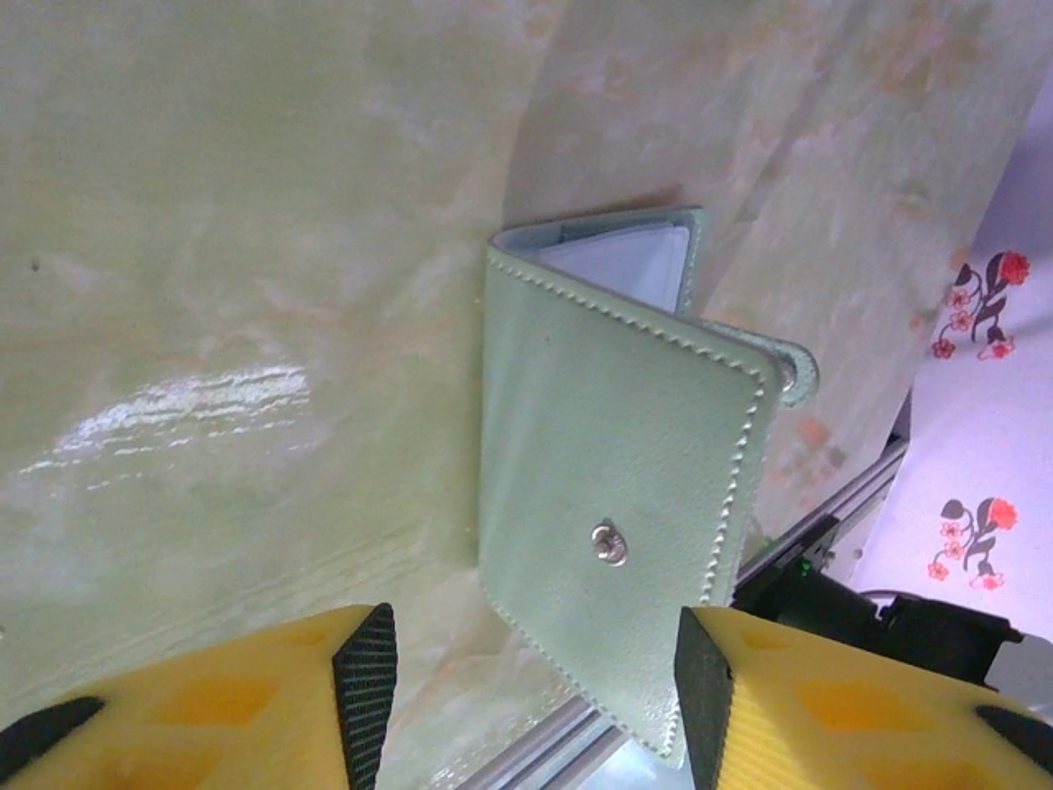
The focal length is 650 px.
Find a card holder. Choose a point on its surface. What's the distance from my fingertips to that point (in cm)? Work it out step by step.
Where the fingertips would meet: at (534, 596), depth ≈ 9.5 cm
Card holder: at (630, 407), depth ≈ 12.7 cm
Ahead = object depth − fingertip depth = 12.7 − 9.5 = 3.2 cm
Right of the fingertips ≈ 1.9 cm
Down from the fingertips ≈ -2.7 cm
Distance = √(ahead² + right² + down²) = √(3.2² + 1.9² + (-2.7)²) = 4.6 cm
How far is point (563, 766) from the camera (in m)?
0.326
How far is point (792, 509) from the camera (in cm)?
44.9
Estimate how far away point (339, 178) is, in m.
0.117
